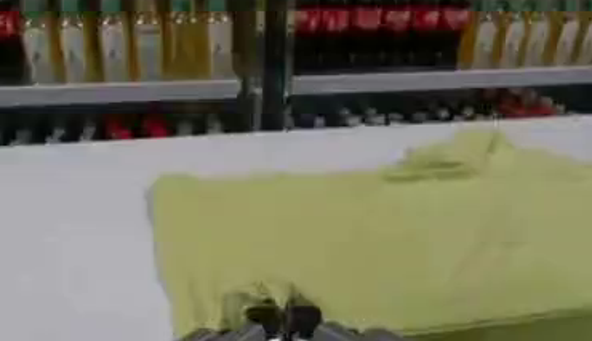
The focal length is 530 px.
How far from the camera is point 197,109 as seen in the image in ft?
4.35

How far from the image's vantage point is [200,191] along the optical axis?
0.49 meters

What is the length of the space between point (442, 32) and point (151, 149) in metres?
0.89

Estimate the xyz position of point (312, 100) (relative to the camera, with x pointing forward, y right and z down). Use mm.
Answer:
(1412, 41, -185)

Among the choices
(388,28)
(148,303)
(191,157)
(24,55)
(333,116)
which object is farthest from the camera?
(333,116)

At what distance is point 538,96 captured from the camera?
1.62 m

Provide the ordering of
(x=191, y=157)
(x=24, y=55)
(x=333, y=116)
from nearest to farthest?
(x=191, y=157) < (x=24, y=55) < (x=333, y=116)

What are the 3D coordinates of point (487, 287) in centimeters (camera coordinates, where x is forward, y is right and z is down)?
(37.7, 13.2, 8.2)

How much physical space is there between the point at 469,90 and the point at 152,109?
875mm

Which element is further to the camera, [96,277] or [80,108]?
[80,108]

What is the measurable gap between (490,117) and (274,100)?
65.3 cm

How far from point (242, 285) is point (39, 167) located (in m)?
0.29

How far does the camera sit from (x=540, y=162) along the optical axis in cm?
60.8

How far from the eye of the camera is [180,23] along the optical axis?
1.08 metres

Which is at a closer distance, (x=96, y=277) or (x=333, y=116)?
(x=96, y=277)

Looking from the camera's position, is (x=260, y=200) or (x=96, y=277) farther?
(x=260, y=200)

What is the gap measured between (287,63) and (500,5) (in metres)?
0.57

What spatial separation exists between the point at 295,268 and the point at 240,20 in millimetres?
811

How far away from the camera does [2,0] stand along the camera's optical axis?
38.12 inches

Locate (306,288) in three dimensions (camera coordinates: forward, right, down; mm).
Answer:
(363, 6, 81)

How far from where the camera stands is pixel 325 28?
1171 millimetres

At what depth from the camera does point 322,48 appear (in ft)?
3.93

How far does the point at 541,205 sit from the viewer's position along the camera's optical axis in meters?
0.51
